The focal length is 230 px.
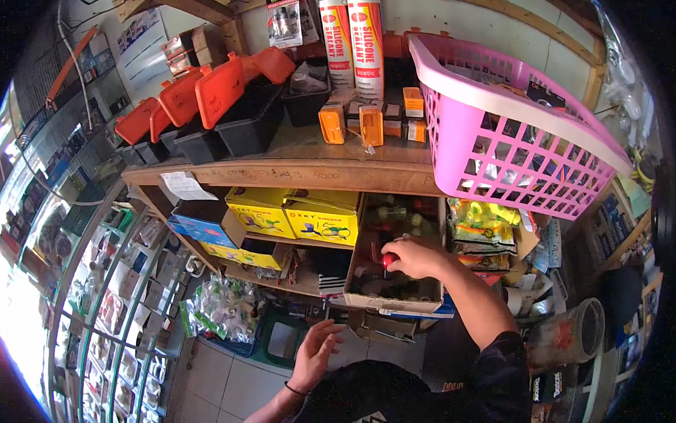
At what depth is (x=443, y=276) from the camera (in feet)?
1.029

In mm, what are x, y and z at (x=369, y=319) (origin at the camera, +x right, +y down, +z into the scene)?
(169, 553, 1054)

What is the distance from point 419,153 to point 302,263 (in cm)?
54.9

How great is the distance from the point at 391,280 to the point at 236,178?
34.6 cm

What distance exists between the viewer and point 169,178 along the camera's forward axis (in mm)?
363

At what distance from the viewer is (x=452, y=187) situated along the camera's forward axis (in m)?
0.223

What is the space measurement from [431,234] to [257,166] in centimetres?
40.3

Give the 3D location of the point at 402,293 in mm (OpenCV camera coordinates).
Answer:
(135, 167, 427)

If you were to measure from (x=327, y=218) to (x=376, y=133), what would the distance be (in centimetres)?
21.6

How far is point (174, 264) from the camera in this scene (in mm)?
1076

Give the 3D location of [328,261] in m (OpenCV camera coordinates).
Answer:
(-0.030, 0.159, 0.699)

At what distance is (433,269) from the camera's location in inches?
12.79

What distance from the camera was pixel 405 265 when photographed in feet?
1.200

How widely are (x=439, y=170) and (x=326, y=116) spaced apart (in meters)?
0.160

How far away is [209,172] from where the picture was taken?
1.099ft

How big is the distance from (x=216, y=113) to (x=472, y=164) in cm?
34.0

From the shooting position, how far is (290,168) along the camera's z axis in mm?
311

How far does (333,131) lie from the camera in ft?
0.988
